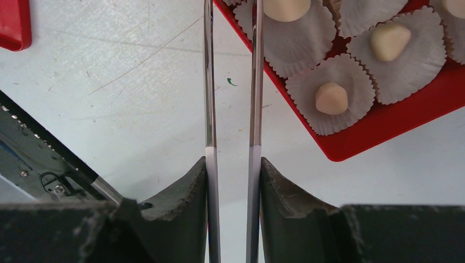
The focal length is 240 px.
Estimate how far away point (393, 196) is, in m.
0.333
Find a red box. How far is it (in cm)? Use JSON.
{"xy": [390, 120], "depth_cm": 21.8}
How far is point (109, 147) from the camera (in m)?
0.321
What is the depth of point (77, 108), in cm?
28.9
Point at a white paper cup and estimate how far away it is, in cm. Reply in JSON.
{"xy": [339, 69], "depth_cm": 22.0}
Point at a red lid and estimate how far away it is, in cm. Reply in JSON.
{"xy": [15, 15], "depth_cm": 23.0}
